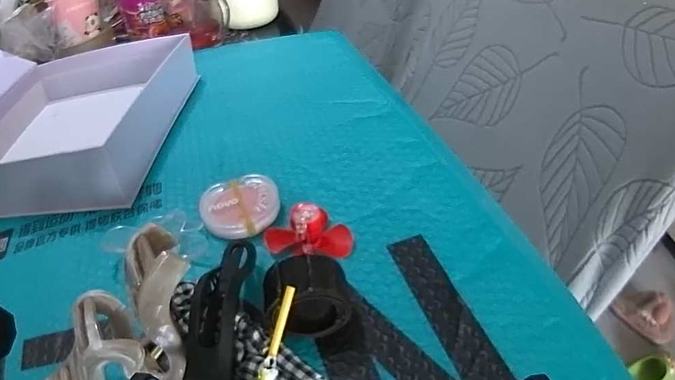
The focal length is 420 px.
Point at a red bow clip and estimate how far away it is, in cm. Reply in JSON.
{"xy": [309, 234], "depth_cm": 24.3}
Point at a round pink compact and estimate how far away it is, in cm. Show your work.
Position in the image: (240, 207)
Endpoints: (202, 219), (278, 197)
Apparent span = √((278 - 202)² + (219 - 197)²) = 79 px
Actual span ≈ 5.3 cm
Depth = focal length × actual span / apparent span = 420 × 5.3 / 79 = 28.2 cm
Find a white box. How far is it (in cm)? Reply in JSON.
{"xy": [8, 136], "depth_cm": 36.0}
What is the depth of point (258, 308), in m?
0.23
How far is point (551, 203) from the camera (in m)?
0.37
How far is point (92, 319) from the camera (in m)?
0.16
